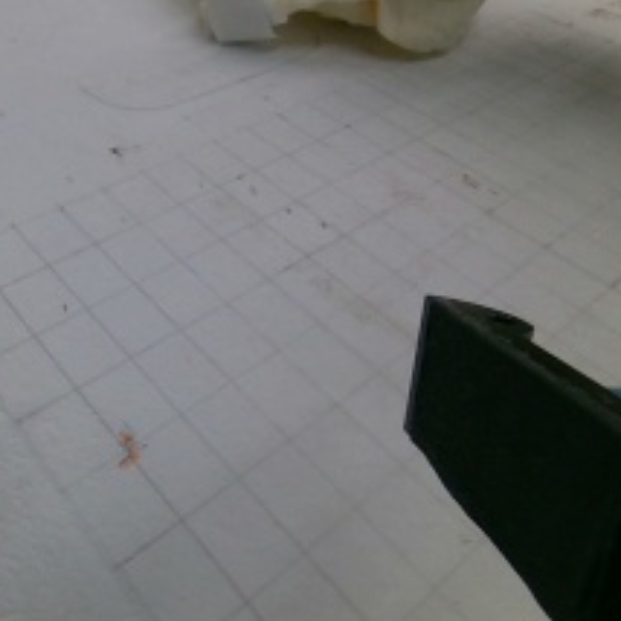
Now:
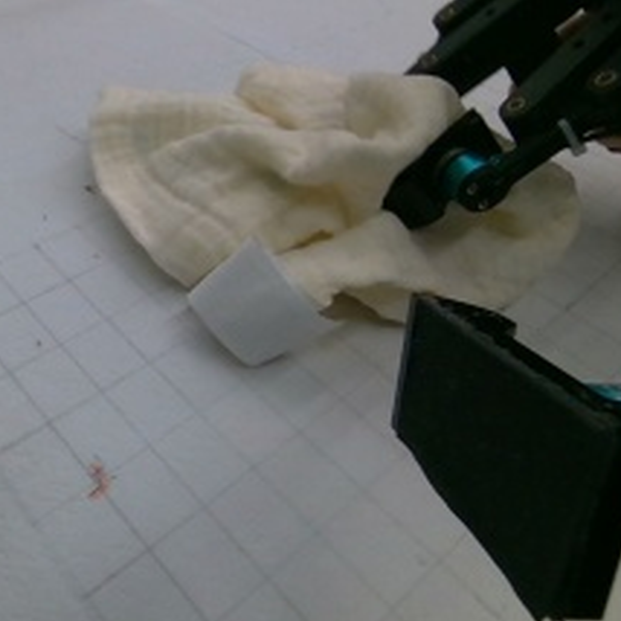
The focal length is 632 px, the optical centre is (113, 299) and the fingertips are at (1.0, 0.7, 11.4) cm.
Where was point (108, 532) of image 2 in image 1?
[140, 502]
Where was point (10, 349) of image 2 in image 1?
[35, 312]
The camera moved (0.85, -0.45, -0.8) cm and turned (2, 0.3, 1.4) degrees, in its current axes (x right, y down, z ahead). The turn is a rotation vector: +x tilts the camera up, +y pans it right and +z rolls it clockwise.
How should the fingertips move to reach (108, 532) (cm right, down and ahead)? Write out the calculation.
Same point in image 1: (140, 502)
Lens distortion: small
Corrected for the turn = (140, 502) rotated by (-2, -0.3, -1.4) degrees = (142, 526)
Shift in x = 142 - 108 = 34 px
Pixels from centre = 142 - 113 = 29 px
Depth = (focal length · move right - pixels from centre · move ahead) / shift = (632 · 0.85 - 29 · (-0.8)) / 34 = (537.2 - (-23.2)) / 34 = 560.4 / 34 = 16.5 cm
Right of the camera = (x - centre x) · depth / focal length = (108 - 113) · 16.5 / 632 = -0.1 cm
Down from the camera = (y - centre y) · depth / focal length = (532 - 299) · 16.5 / 632 = 6.1 cm
Offset = (right, down, depth) - fingertips = (-0.1, 6.1, 16.5) - (1.0, 0.7, 11.4) = (-1.1, 5.4, 5.1) cm
Between the fingers? no
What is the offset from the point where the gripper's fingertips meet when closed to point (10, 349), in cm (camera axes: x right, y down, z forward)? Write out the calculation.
Same point in image 1: (35, 312)
Lens distortion: small
Corrected for the turn = (35, 312) rotated by (-2, -0.3, -1.4) degrees = (32, 336)
Shift in x = 32 - 10 = 22 px
Pixels from centre = 32 - 113 = -81 px
Depth = (focal length · move right - pixels from centre · move ahead) / shift = (632 · 0.85 - (-81) · (-0.8)) / 22 = (537.2 - 64.8) / 22 = 472.4 / 22 = 21.5 cm
Right of the camera = (x - centre x) · depth / focal length = (10 - 113) · 21.5 / 632 = -3.5 cm
Down from the camera = (y - centre y) · depth / focal length = (349 - 299) · 21.5 / 632 = 1.7 cm
Offset = (right, down, depth) - fingertips = (-3.5, 1.7, 21.5) - (1.0, 0.7, 11.4) = (-4.5, 1.0, 10.1) cm
Between the fingers? no
